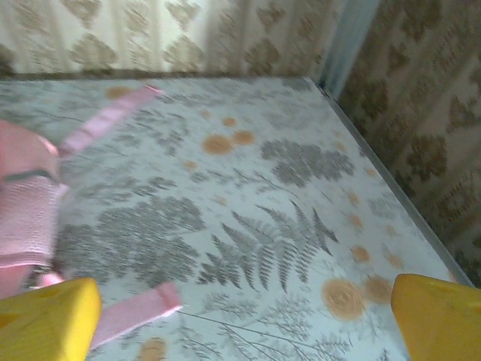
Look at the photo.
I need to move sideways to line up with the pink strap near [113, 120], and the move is 6.8 inches left.
